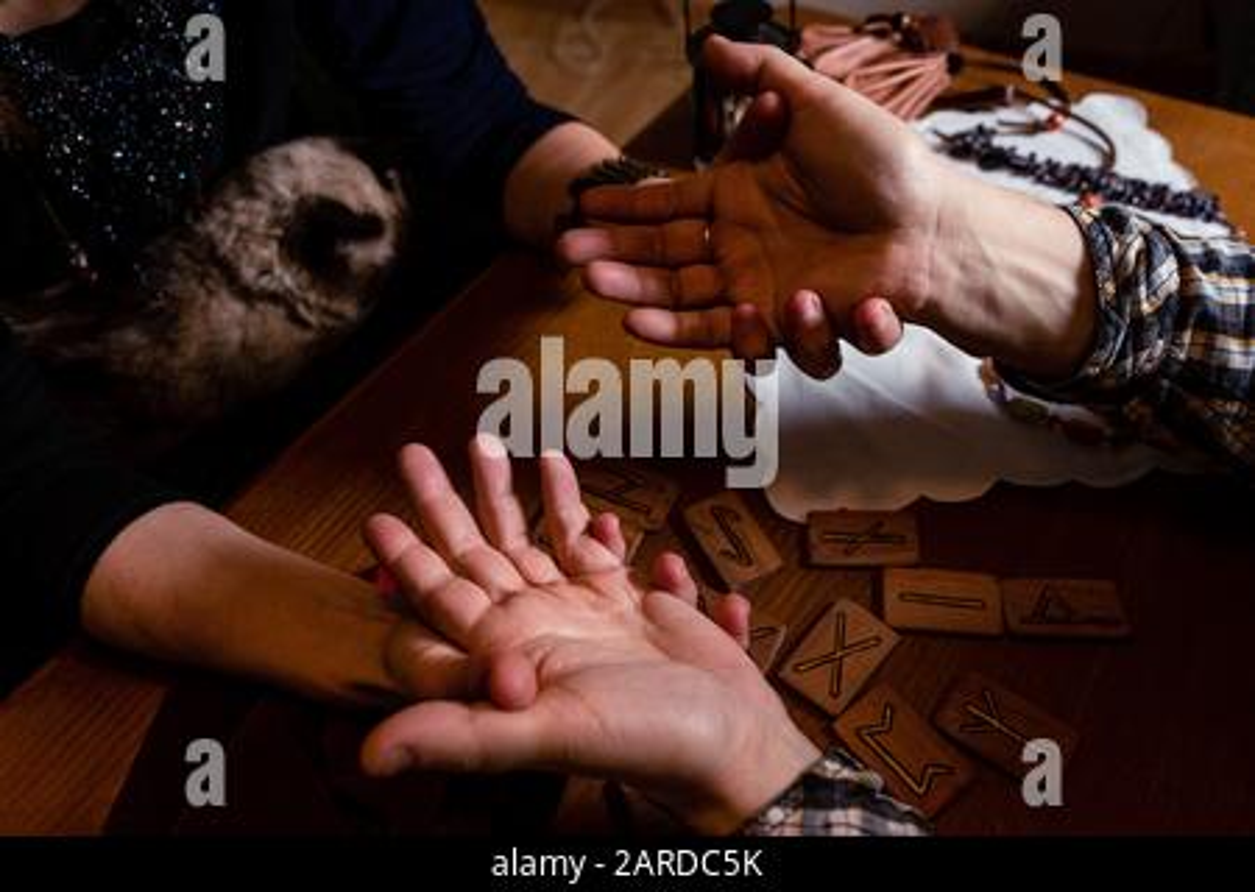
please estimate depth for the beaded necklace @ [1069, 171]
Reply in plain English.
Looking through the camera, the beaded necklace @ [1069, 171] is about 963 mm away.
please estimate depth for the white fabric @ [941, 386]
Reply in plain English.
Looking through the camera, the white fabric @ [941, 386] is about 864 mm away.
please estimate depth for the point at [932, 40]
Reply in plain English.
Looking through the camera, the point at [932, 40] is about 1034 mm away.
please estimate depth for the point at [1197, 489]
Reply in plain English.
Looking through the camera, the point at [1197, 489] is about 816 mm away.
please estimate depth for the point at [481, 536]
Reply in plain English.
Looking through the camera, the point at [481, 536] is about 756 mm away.
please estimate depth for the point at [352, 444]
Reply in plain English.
Looking through the camera, the point at [352, 444] is about 838 mm away.
